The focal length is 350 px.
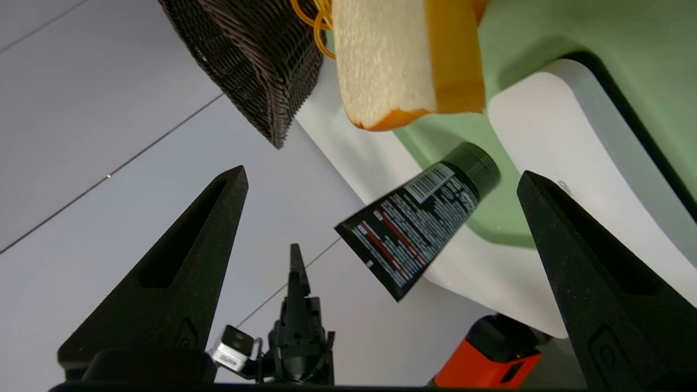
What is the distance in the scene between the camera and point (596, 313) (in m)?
0.076

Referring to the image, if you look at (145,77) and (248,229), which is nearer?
(145,77)

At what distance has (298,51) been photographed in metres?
0.298

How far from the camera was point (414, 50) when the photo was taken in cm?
13.2

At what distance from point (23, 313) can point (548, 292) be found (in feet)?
2.839

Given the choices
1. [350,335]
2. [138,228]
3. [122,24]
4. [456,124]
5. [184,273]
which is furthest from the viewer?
[350,335]

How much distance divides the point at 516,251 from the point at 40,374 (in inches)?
33.50

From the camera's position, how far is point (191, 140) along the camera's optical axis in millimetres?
725

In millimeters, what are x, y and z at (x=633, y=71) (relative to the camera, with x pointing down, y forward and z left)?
(-55, 151, -122)

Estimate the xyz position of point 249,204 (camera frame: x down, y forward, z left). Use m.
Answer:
(0.013, 0.755, 0.219)

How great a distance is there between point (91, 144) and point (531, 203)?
0.770 meters

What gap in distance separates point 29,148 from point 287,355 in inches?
24.04

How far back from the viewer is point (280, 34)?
27.2 cm

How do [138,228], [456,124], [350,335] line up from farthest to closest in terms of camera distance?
[350,335] → [138,228] → [456,124]

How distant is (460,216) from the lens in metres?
0.275

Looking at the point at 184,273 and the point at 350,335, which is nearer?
the point at 184,273

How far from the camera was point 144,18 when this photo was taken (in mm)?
595

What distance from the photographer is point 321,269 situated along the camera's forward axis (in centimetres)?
79.2

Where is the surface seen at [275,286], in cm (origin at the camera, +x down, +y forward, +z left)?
(19.1, 76.7, 16.4)

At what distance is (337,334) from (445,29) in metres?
0.771

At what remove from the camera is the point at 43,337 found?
0.656m

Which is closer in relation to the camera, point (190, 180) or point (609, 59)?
point (609, 59)

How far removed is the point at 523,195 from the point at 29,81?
767mm
